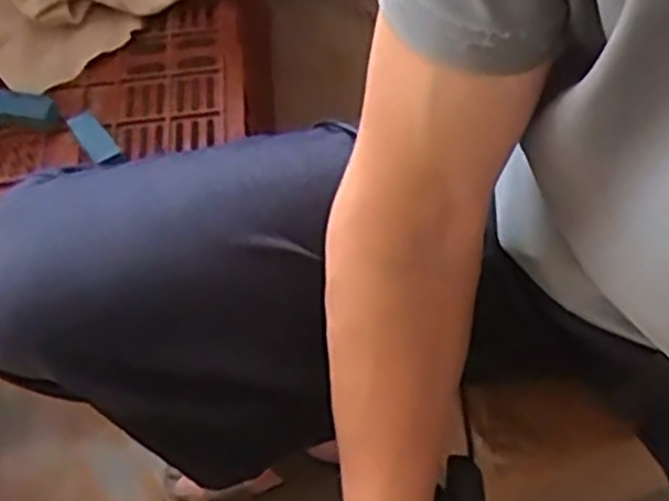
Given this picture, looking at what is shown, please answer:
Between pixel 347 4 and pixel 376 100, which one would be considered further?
pixel 347 4

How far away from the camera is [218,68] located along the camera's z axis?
799mm

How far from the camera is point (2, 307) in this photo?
0.417 metres

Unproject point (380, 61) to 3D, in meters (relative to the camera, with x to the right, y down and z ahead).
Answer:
(0.020, -0.083, 0.359)

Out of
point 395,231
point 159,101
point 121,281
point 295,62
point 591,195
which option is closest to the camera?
point 591,195

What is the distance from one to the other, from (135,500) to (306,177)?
0.507m

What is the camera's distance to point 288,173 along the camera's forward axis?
0.463 m

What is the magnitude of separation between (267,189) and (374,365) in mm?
114

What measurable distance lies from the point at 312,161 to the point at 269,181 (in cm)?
2.8

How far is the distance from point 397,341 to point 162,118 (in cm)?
44.1

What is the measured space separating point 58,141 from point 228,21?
0.202m

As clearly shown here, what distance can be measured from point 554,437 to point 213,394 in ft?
0.898

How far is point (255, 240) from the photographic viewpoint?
451mm

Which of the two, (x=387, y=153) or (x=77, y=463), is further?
(x=77, y=463)

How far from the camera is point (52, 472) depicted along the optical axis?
0.843m

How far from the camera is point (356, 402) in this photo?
0.432 m

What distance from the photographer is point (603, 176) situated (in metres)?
0.334

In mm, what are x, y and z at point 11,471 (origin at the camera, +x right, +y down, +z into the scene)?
(-312, 215, 835)

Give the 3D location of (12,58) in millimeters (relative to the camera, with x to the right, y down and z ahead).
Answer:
(-293, -176, 783)

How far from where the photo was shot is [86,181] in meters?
0.449

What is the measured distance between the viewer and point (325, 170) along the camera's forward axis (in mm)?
467

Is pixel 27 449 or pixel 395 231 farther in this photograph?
pixel 27 449

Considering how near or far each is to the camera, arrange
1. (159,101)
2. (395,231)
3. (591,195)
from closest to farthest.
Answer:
(591,195) → (395,231) → (159,101)
